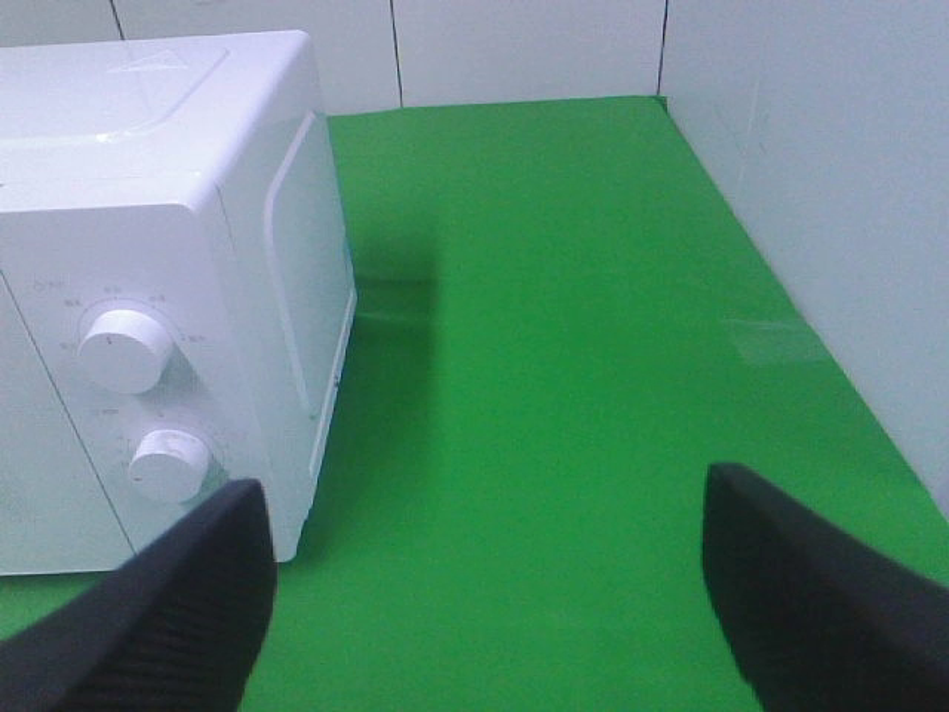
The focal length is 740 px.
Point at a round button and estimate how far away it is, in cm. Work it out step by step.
Pixel: (169, 466)
Opposite edges: (137, 452), (204, 480)
Size in the image = √((204 − 137)² + (480 − 452)²) = 73 px
Real size ≈ 3.4 cm
Distance from the camera = focal length × real size ÷ size in the image = 740 × 3.4 ÷ 73 = 34.5 cm
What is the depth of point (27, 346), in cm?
34.6
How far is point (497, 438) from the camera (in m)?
0.521
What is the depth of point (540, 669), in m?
0.388
